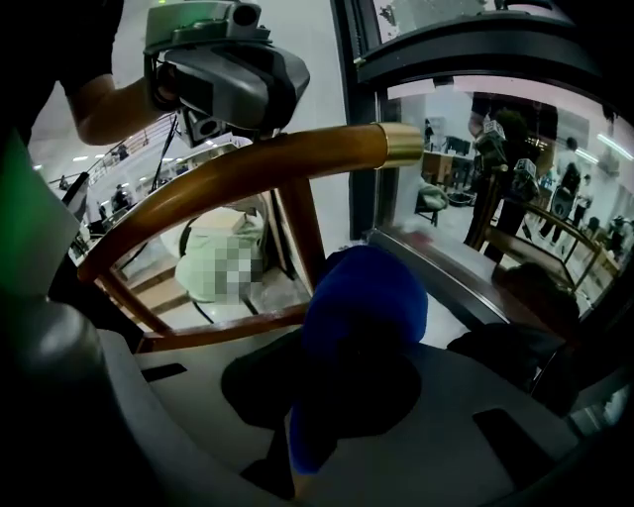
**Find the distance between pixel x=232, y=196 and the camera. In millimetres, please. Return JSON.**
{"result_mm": 71}

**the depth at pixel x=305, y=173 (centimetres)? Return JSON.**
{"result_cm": 7.4}

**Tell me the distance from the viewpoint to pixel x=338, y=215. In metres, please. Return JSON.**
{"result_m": 0.603}

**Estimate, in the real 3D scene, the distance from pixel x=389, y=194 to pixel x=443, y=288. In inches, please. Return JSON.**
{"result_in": 18.1}

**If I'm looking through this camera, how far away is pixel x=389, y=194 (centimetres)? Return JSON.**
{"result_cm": 63.4}

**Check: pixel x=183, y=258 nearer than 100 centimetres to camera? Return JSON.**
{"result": true}

